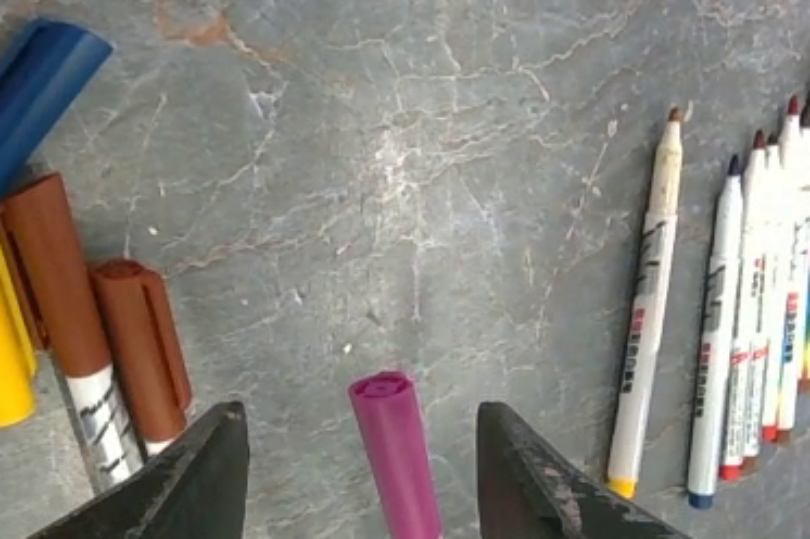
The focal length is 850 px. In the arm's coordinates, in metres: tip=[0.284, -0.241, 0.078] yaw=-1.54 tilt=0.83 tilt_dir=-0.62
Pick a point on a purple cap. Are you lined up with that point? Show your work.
Purple cap: at (385, 396)
Spot straight below the gripper: (207, 332)
Offset right in the image ≈ 0.007 m
Offset up in the image ≈ 0.002 m
Image right, in the arm's axes = (cos(yaw), sin(yaw)) = (cos(-1.54), sin(-1.54)) = (0.031, -1.000)
Image up, in the arm's axes = (-sin(yaw), cos(yaw)) = (1.000, 0.031)
Move = offset right · image right + offset up · image up = 0.007 · (0.031, -1.000) + 0.002 · (1.000, 0.031) = (0.002, -0.007) m
New position = tip + move = (0.284, -0.241) + (0.002, -0.007) = (0.286, -0.248) m
Length of the move = √(0.002² + (-0.007)²) = 0.007 m
Lined up (within 0.02 m)? 0.007 < 0.02, so yes
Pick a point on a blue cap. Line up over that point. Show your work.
Blue cap: at (57, 57)
Spot straight below the gripper: (207, 332)
Offset right in the image ≈ -0.033 m
Offset up in the image ≈ 0.062 m
Image right, in the arm's axes = (cos(yaw), sin(yaw)) = (cos(-1.54), sin(-1.54)) = (0.031, -1.000)
Image up, in the arm's axes = (-sin(yaw), cos(yaw)) = (1.000, 0.031)
Move = offset right · image right + offset up · image up = -0.033 · (0.031, -1.000) + 0.062 · (1.000, 0.031) = (0.061, 0.035) m
New position = tip + move = (0.284, -0.241) + (0.061, 0.035) = (0.345, -0.206) m
Length of the move = √(0.061² + 0.035²) = 0.070 m
Already lined up (within 0.02 m)? 0.070 ≥ 0.02, so no
